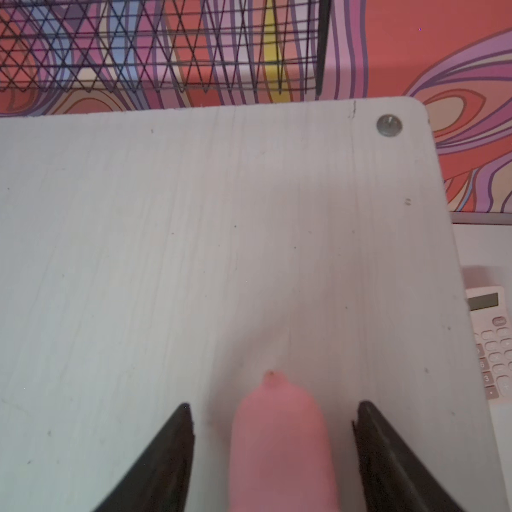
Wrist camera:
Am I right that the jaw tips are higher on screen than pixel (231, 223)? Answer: no
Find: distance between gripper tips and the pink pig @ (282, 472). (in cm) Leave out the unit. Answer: 2.3
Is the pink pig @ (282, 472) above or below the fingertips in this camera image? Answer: below
